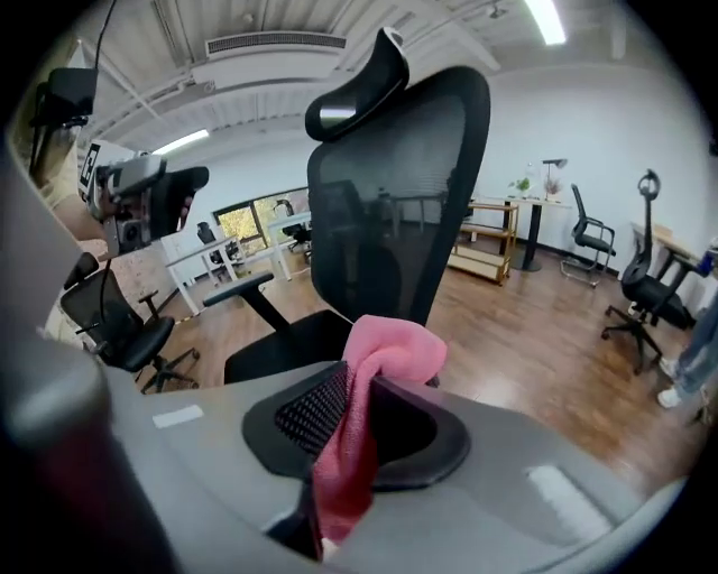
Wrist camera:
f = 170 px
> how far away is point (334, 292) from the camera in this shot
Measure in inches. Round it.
18in.
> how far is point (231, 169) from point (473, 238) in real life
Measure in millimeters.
4917mm.
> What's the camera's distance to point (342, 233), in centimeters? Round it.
38cm.
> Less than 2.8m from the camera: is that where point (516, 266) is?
Yep.
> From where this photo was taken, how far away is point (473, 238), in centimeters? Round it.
232cm.
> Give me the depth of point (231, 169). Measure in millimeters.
2754mm.
